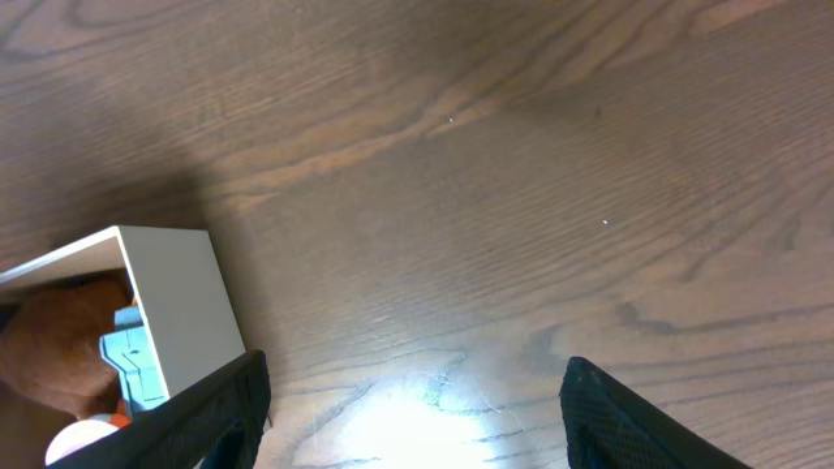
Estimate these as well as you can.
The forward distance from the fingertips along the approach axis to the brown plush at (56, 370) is 16.4 centimeters.
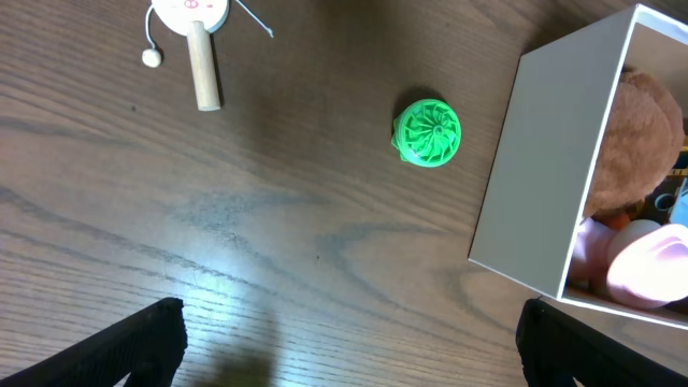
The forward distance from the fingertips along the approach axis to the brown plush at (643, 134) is 15.8 centimeters.
